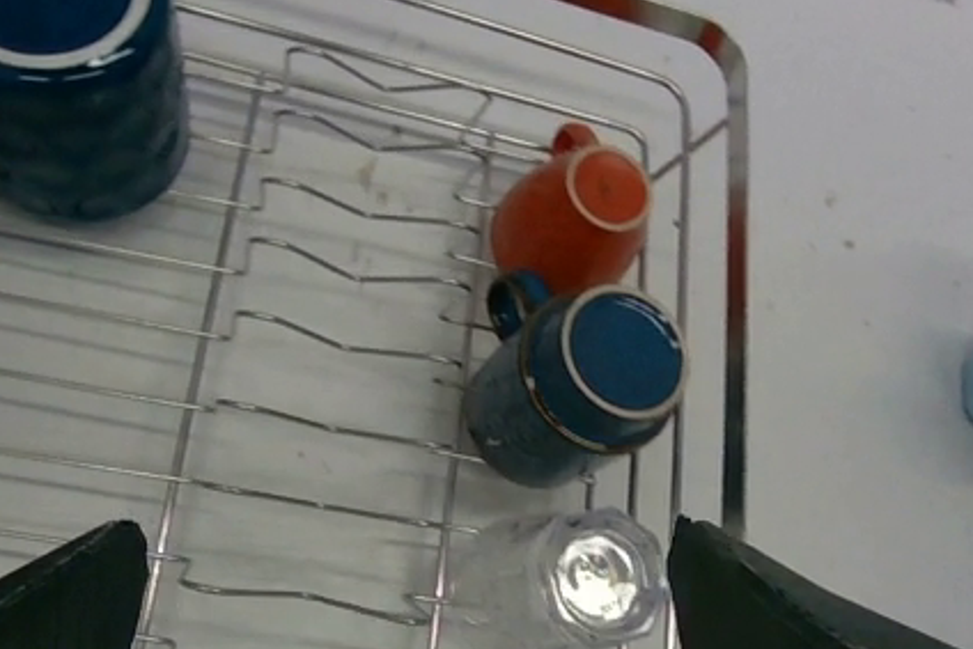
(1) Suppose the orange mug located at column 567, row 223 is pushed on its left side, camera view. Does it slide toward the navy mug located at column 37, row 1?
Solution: no
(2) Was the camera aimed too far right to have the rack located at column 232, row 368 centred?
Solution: yes
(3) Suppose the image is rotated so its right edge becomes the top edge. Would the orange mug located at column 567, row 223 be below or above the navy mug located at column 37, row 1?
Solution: above
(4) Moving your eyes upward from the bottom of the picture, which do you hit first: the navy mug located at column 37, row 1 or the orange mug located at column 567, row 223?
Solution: the orange mug
